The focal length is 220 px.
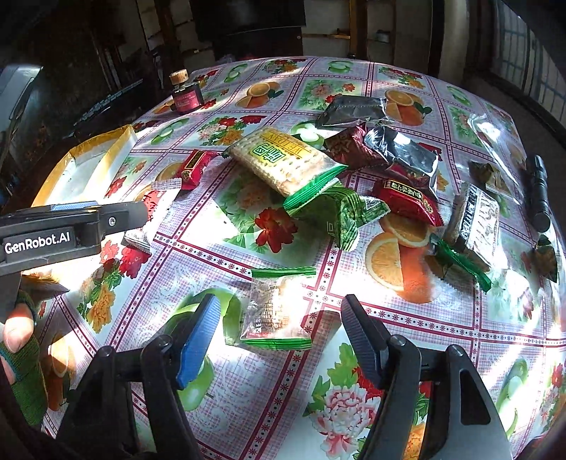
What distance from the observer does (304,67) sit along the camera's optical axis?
33.0 centimetres

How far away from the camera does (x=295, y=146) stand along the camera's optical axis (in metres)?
0.170

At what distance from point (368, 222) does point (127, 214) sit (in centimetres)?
15.5

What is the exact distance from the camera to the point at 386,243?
146 millimetres

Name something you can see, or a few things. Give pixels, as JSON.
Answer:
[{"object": "clear green-edged packet", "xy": [276, 308]}]

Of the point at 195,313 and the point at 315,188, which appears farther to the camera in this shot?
the point at 315,188

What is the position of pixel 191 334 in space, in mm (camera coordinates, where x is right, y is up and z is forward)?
(-36, -38, 76)

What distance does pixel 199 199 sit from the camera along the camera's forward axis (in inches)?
7.54

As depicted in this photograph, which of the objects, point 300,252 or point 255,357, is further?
point 300,252

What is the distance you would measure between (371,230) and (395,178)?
0.066 m

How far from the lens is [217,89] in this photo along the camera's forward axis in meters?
0.386

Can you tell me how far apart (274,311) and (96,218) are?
101mm

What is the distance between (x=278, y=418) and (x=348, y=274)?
3.93 inches

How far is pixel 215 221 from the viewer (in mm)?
172

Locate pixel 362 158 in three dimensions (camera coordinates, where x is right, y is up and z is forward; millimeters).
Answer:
(69, 68, 166)

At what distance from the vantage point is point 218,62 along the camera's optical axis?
176.7 centimetres

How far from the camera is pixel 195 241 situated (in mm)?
163

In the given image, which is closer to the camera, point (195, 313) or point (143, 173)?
point (195, 313)
